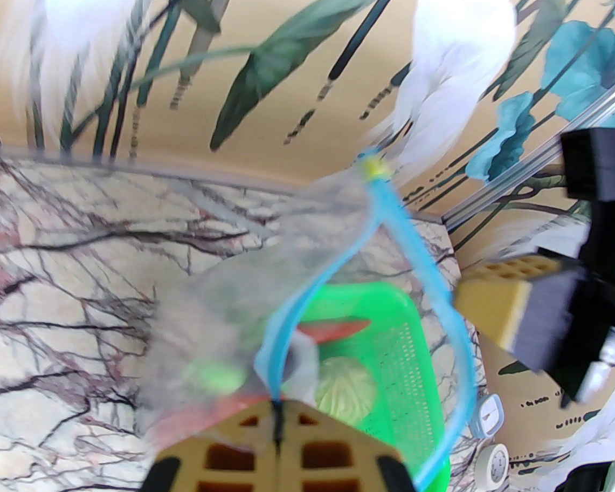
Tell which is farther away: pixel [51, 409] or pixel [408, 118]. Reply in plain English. Pixel [408, 118], by depth.
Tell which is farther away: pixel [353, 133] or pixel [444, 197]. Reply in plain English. Pixel [444, 197], by depth.
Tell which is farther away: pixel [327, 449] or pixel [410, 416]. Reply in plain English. Pixel [410, 416], by depth.
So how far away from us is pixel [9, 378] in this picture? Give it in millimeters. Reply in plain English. That's 270 mm.
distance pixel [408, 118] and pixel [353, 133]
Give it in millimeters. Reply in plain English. I get 98 mm.
